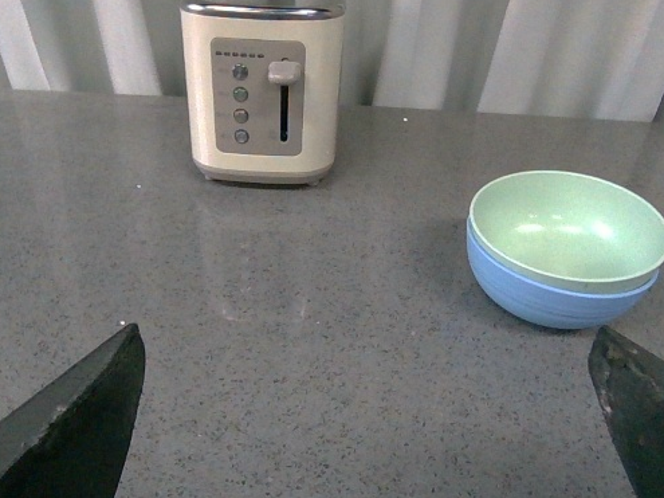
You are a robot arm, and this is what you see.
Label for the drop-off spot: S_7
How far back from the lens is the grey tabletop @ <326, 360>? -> About 35.5 centimeters.
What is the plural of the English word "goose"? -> Geese
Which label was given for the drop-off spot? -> S_7
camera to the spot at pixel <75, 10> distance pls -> About 72.3 centimeters.
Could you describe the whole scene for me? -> A cream toaster with a grey control panel stands at the back of a speckled grey surface, in front of a pale curtain. On the right, a pale green bowl is nested inside a light blue one. Two dark gripper fingers reach in from the lower corners.
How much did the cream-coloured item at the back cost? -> I can't tell from the photo.
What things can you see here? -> A toaster, a green bowl, a blue bowl, a curtain and gripper fingers.
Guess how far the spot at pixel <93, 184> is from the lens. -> About 54.3 centimeters.
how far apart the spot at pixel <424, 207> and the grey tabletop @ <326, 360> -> About 23.4 centimeters.
